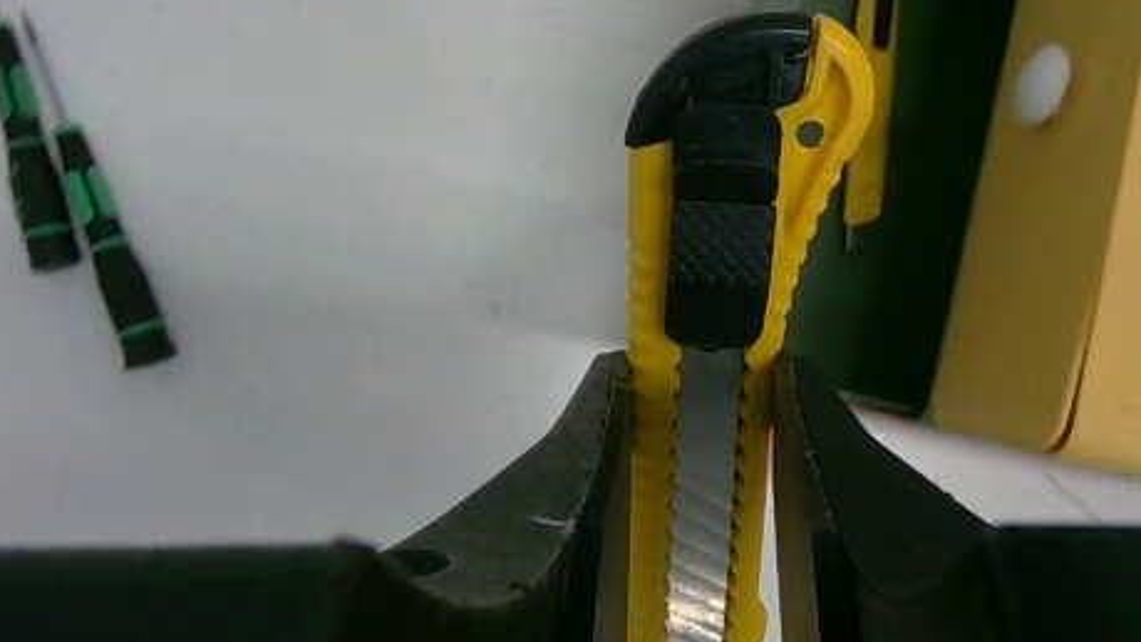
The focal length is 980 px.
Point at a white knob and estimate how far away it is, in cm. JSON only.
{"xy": [1043, 80], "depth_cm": 26.0}
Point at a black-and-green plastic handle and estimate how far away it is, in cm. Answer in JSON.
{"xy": [35, 179], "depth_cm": 36.3}
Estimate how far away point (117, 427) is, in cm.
37.0
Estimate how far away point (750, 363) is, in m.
0.135
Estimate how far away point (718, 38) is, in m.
0.123
